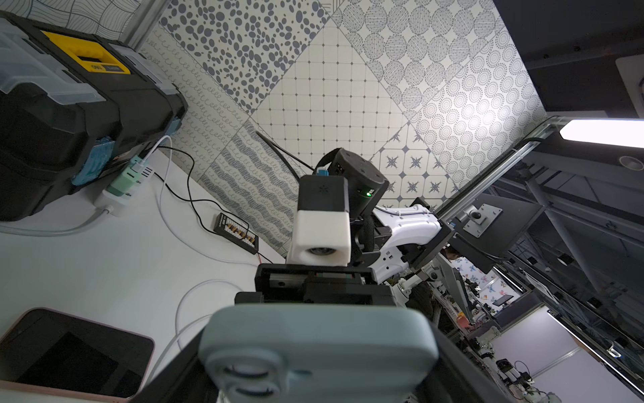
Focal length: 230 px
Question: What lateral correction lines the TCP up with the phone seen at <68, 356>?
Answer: left: 29.3 cm

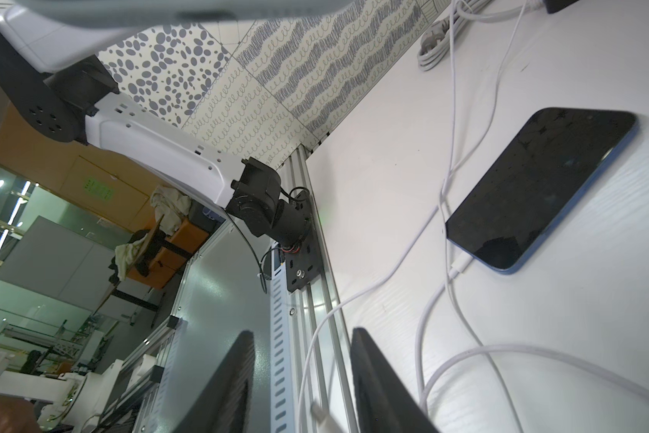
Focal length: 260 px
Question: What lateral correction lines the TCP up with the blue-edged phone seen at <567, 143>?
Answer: right: 22.3 cm

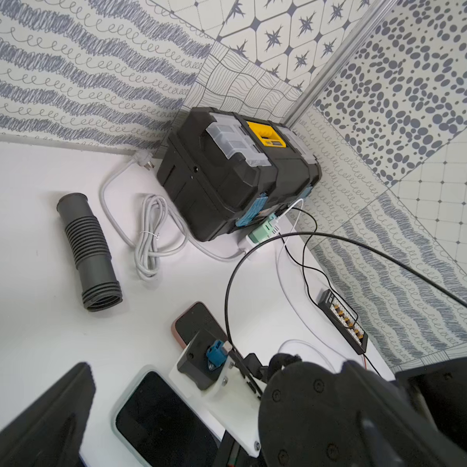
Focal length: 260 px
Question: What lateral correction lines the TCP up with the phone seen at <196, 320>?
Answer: left: 3.2 cm

